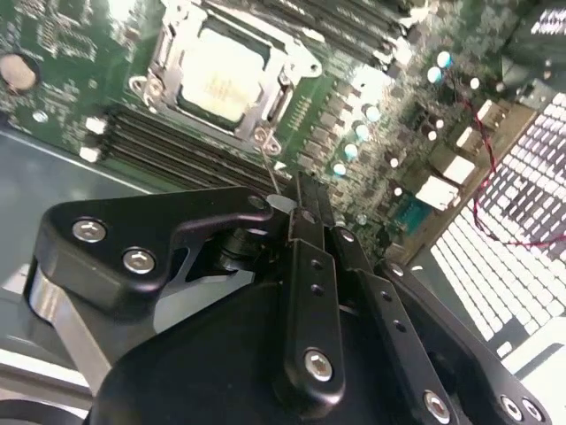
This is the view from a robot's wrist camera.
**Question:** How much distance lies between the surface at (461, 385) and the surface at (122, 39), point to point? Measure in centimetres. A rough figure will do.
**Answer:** 24 cm

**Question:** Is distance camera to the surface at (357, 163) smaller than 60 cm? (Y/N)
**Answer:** Y

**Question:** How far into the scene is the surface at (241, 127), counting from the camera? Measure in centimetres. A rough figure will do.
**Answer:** 22 cm

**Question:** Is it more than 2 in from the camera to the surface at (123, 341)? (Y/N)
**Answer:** Y

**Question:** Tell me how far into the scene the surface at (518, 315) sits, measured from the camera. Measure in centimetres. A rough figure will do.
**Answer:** 16 cm

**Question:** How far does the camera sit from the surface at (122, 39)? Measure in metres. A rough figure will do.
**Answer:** 0.21 m

